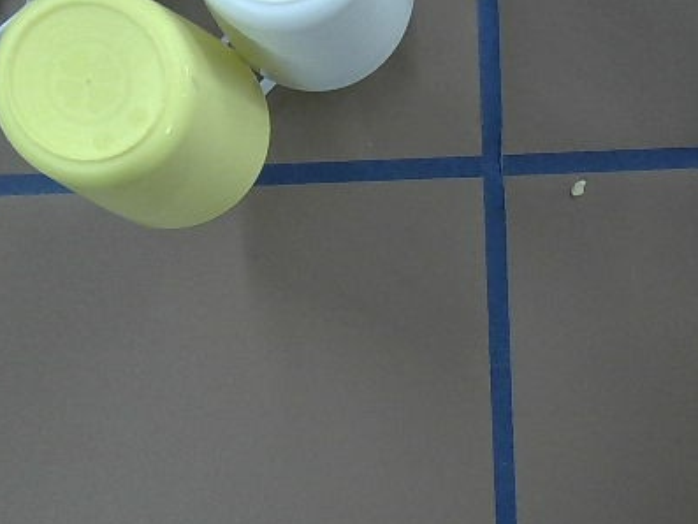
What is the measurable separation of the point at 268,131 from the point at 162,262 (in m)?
0.113

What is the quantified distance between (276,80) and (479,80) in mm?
116

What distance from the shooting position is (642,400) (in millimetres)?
371

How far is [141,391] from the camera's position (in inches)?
15.43

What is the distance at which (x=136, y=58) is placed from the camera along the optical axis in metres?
0.233

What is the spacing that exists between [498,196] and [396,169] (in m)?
0.049

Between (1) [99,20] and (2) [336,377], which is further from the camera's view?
(2) [336,377]

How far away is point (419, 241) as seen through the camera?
0.381m

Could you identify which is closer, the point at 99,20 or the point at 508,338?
the point at 99,20

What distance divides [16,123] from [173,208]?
59mm

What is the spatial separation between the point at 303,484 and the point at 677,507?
0.175m

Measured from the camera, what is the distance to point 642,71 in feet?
1.222

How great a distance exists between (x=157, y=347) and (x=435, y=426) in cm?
13.6

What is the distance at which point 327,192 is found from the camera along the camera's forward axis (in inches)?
15.17

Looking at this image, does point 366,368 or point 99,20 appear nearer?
point 99,20

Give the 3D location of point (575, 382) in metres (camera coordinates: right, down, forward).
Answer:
(0.106, 0.056, 0.374)

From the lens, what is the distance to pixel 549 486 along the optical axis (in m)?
0.374

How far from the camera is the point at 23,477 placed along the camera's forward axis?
39.6 centimetres

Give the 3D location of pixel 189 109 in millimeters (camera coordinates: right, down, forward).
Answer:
(-45, -43, 236)

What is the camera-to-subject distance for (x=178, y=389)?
1.281ft

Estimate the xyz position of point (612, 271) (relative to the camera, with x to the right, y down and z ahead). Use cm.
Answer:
(12.2, 0.4, 37.3)
